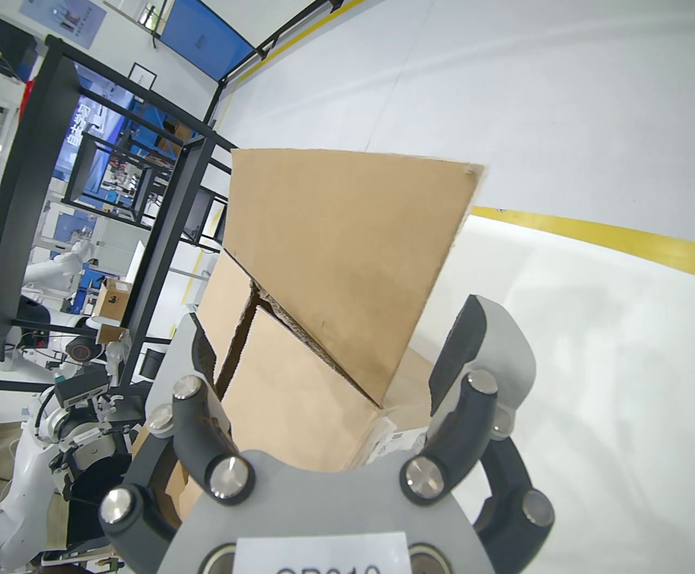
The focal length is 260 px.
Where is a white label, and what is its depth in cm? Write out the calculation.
Position in the image: (365, 553)
Edges: (235, 553), (408, 553)
Span in pixels = 408 - 235 = 173 px
True span ≈ 3.1 cm
Distance from the camera = focal length × true span / span in pixels = 260 × 3.1 / 173 = 4.7 cm
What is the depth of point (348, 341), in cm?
15.0
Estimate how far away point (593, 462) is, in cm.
17.8
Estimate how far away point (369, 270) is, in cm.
13.8
